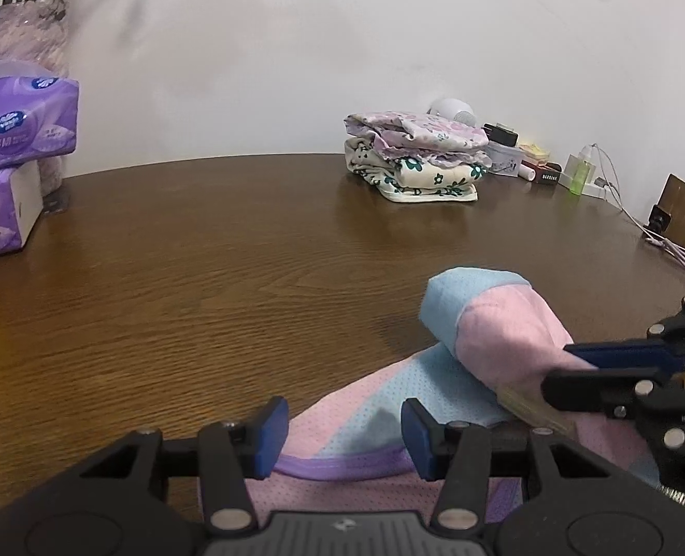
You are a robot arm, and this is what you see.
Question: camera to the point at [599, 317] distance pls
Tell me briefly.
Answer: 303 millimetres.

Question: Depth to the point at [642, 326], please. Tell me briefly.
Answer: Maybe 305 millimetres.

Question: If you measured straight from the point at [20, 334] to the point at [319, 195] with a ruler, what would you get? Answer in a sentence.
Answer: They're about 331 millimetres apart.

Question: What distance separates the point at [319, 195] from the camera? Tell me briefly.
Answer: Estimated at 428 millimetres.

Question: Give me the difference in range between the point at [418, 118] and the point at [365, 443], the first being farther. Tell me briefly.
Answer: 325 millimetres, approximately.

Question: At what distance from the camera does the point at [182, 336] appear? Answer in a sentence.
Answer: It's roughly 204 millimetres from the lens.

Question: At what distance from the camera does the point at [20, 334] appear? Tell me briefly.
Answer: Around 175 millimetres.

